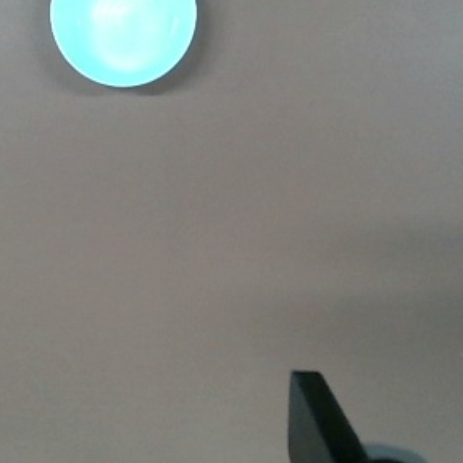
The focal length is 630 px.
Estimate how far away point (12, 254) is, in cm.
58.1
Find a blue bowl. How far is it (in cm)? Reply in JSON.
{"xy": [123, 13], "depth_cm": 54.6}
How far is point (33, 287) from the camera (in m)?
0.583
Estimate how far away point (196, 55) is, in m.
0.550
